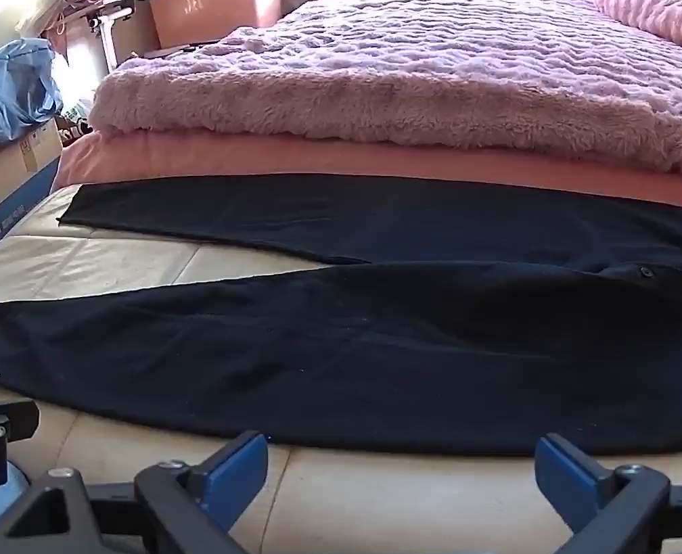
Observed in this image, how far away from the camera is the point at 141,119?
77.6 cm

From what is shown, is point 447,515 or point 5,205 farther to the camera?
point 5,205

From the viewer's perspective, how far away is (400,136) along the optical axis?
67.5 cm

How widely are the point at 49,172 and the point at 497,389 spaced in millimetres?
1565

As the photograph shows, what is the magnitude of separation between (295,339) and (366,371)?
0.07m

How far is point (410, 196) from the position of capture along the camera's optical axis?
592 mm

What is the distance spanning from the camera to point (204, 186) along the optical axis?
2.231 ft

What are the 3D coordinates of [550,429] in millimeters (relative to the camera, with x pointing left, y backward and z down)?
(-145, -319, 105)

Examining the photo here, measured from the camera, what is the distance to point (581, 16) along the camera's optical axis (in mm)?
1460

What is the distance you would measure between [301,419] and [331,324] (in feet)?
0.33

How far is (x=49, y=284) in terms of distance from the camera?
0.55 meters

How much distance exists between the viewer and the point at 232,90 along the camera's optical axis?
28.42 inches

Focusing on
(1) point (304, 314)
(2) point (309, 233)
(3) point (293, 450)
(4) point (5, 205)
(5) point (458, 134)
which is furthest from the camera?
(4) point (5, 205)

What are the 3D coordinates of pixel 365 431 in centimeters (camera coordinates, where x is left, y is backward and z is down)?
(-1.5, -34.0, 10.7)

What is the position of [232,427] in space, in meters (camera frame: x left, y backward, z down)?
(0.082, -0.356, 0.109)

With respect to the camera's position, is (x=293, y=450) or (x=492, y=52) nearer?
(x=293, y=450)

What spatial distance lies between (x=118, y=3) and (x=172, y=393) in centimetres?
182.1

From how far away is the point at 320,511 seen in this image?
11.80 inches

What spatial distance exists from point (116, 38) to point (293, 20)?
780 mm

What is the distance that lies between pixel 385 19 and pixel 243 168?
867mm

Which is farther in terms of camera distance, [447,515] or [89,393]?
[89,393]

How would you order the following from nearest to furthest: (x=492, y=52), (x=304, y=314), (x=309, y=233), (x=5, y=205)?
1. (x=304, y=314)
2. (x=309, y=233)
3. (x=492, y=52)
4. (x=5, y=205)

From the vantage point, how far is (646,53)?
1.04 m
